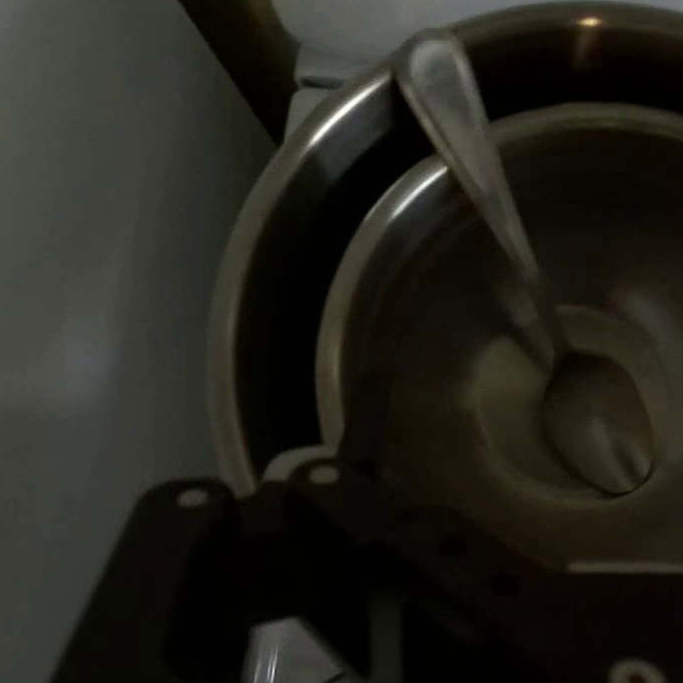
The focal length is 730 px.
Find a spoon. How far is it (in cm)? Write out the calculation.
Pixel: (595, 419)
Endpoints: (431, 30), (626, 492)
Size in pixels = sqrt((626 - 431)^2 + (492 - 30)^2) = 501 px
Physical size ≈ 18.8 cm
Depth = focal length * physical size / size in pixels = 730 * 18.8 / 501 = 27.4 cm
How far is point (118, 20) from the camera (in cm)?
36.1
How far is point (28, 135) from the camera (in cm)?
31.5
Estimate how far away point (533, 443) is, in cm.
29.8
